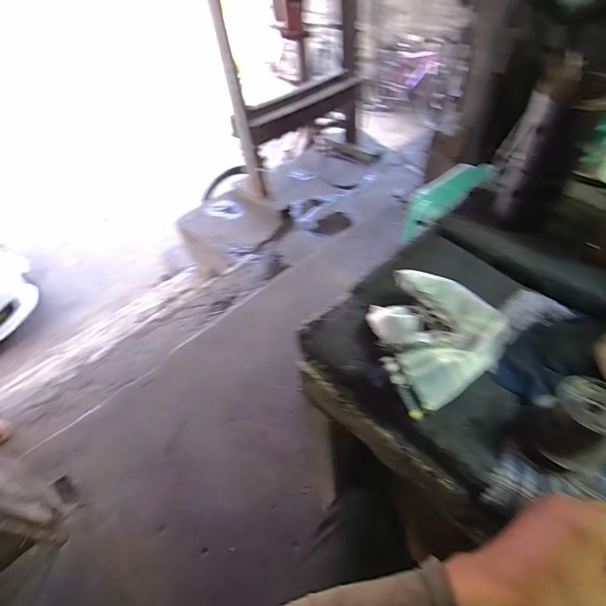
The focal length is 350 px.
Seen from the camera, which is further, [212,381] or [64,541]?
[212,381]

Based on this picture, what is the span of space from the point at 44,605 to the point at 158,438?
50.4 centimetres

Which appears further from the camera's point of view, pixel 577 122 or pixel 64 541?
pixel 64 541

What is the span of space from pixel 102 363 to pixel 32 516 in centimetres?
96.2

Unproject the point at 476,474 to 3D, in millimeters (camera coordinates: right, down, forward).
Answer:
(162, 160, 299)

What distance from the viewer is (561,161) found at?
434 mm

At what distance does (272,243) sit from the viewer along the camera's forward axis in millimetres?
2540

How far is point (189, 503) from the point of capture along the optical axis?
1123 millimetres

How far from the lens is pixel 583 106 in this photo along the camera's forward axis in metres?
0.378

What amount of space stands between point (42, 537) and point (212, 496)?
0.449 meters

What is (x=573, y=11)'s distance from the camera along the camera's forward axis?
0.276 meters

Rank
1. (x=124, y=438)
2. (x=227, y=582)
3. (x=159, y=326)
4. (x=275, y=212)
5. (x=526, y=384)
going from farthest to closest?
(x=275, y=212)
(x=159, y=326)
(x=124, y=438)
(x=227, y=582)
(x=526, y=384)

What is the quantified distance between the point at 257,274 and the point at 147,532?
1.533m

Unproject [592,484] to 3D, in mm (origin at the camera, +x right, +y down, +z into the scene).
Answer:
(260, 163, 276)

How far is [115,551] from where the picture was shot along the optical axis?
3.456 feet

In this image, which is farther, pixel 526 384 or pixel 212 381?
pixel 212 381

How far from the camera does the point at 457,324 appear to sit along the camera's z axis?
0.347 metres

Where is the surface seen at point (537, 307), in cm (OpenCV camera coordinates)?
(29.0, 0.6, 41.0)

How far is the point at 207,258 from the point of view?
285.5cm

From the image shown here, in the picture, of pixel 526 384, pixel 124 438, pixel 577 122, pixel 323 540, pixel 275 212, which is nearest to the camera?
pixel 526 384

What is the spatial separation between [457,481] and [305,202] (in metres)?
2.725

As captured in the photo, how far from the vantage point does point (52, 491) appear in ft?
3.967

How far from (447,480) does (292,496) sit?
2.941 feet
